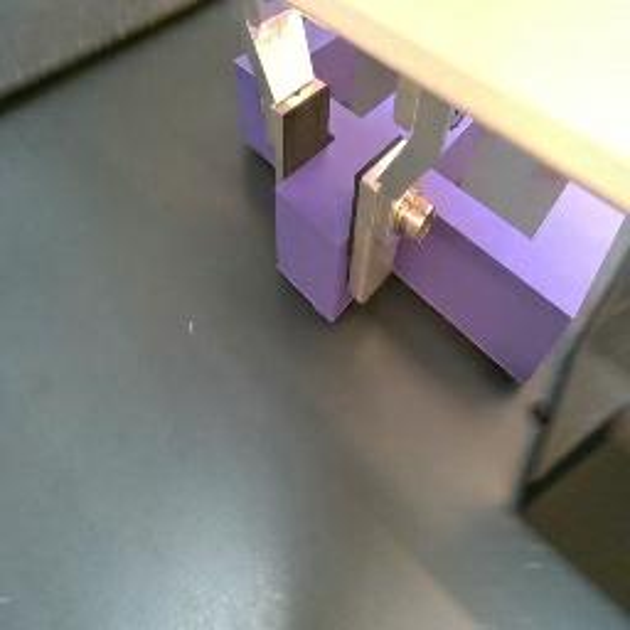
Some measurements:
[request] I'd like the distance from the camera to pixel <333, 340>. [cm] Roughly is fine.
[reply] Approximately 15 cm.
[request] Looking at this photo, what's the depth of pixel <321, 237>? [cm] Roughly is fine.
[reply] Approximately 14 cm.
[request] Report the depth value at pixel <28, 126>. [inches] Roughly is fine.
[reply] Approximately 8 in.
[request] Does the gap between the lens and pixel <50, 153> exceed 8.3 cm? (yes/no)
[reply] Yes.
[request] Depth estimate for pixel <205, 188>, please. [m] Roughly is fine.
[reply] Approximately 0.18 m.
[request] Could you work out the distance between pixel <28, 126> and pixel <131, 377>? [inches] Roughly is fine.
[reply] Approximately 6 in.
